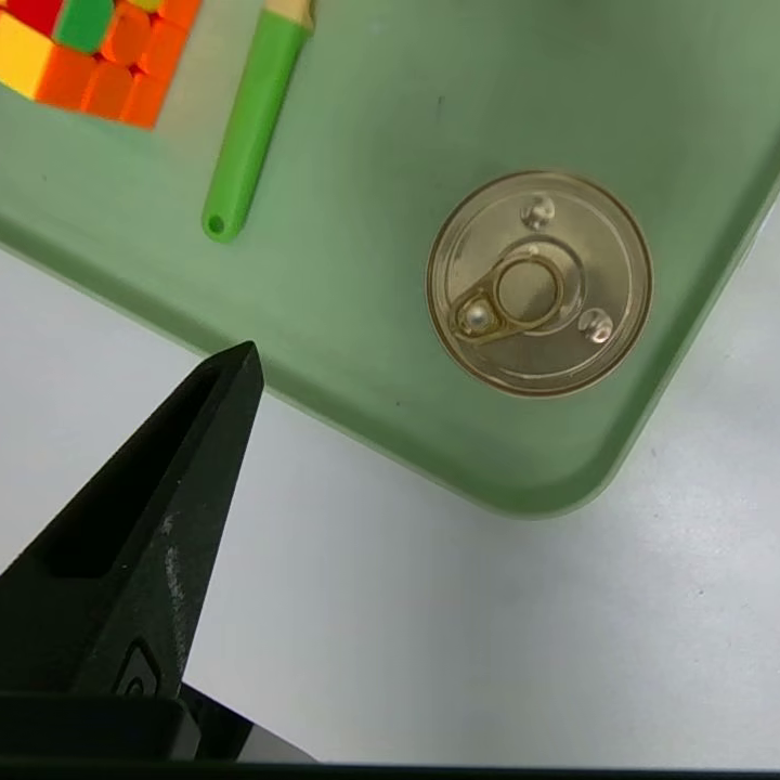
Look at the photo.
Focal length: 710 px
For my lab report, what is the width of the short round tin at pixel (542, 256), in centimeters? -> 6.5 centimeters.
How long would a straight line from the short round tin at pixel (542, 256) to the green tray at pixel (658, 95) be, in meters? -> 0.076 meters.
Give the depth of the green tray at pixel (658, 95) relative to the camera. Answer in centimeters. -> 22.9 centimeters.
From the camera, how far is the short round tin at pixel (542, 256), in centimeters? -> 20.0 centimeters.
